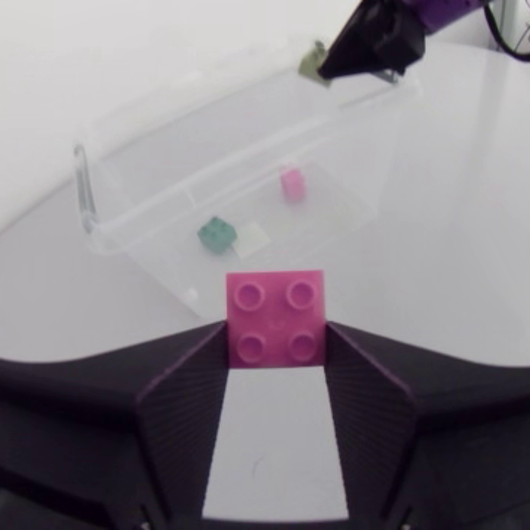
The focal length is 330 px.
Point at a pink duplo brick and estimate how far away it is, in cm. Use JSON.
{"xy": [276, 299], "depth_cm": 10.4}
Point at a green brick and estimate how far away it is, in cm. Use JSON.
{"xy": [217, 234], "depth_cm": 36.8}
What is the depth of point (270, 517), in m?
0.20
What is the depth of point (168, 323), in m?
0.33
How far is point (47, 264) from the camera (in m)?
0.42
